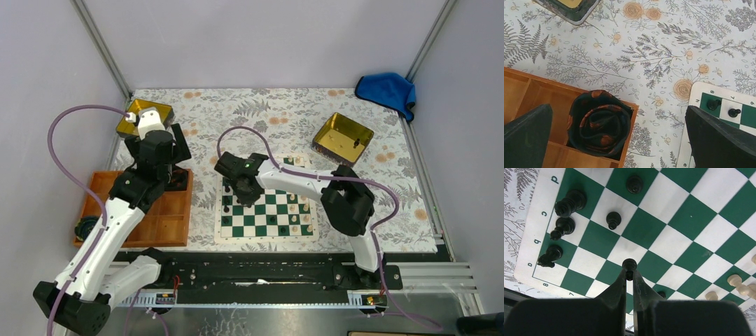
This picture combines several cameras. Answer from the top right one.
1. Would you mind estimating how wide the rolled dark cloth at pixel (599, 123) is?
(a) 3.4 inches
(b) 2.3 inches
a
2. What's the distance from my viewpoint to the rolled dark cloth at pixel (599, 123)?
(a) 8.7 inches
(b) 13.5 inches
b
